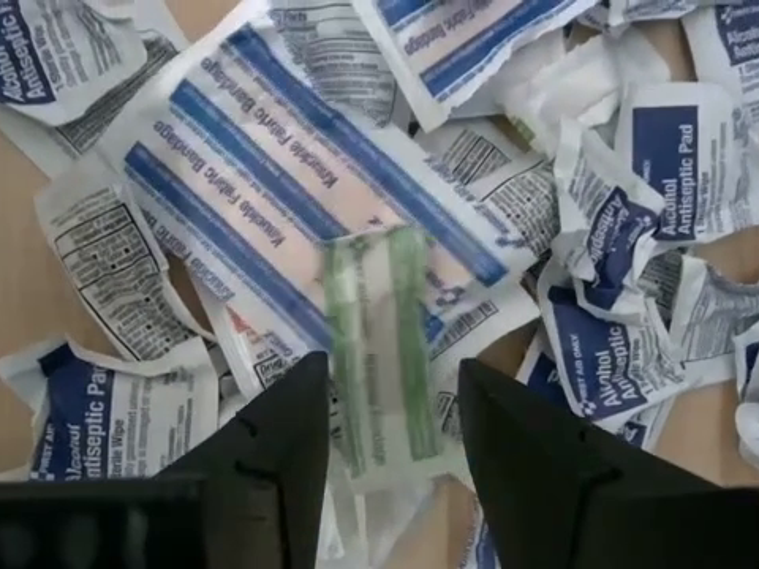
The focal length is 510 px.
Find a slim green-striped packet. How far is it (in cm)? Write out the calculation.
Pixel: (377, 346)
Endpoints: (371, 232), (390, 473)
Span in pixels = √((390 - 371)² + (473 - 232)²) = 242 px
Actual span ≈ 5.8 cm
Distance = focal length × actual span / span in pixels = 510 × 5.8 / 242 = 12.2 cm
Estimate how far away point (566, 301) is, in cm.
13.0
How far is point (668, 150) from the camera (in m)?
0.142
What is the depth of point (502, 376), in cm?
9.5
